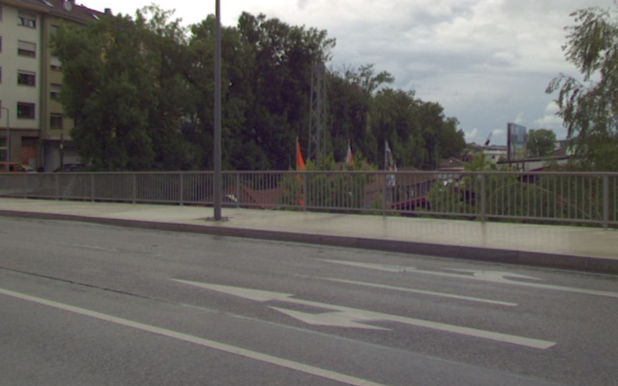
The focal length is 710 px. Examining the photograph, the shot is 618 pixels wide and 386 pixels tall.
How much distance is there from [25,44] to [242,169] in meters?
24.2

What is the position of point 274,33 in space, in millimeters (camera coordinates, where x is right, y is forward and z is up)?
(-3586, 73182, 16300)

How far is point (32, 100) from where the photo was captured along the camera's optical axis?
69.5 meters

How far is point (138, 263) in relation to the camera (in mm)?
13519

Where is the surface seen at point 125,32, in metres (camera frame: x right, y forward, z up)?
(-13.51, 51.68, 11.56)

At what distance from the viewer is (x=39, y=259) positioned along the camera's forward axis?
14.5m

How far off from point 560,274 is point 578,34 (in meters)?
11.2

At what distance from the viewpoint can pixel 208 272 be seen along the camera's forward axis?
11813 mm

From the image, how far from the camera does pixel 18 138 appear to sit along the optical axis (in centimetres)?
6817

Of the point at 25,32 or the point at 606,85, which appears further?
the point at 25,32

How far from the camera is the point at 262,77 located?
75.1 m

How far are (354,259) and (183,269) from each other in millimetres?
2954

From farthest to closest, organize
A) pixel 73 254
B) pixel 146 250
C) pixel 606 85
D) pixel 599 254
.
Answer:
pixel 606 85
pixel 146 250
pixel 73 254
pixel 599 254

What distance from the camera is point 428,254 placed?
1200 cm

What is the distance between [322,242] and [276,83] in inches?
2404

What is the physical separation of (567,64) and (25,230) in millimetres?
16385

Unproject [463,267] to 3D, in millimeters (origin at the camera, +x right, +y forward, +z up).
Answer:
(2383, 10919, -1111)

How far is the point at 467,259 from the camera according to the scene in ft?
36.9

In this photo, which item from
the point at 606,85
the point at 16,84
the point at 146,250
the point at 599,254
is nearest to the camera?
the point at 599,254

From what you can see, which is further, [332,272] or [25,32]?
[25,32]

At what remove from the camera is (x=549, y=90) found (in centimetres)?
2031

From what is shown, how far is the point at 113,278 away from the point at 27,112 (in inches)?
2485

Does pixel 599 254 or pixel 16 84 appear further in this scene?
pixel 16 84
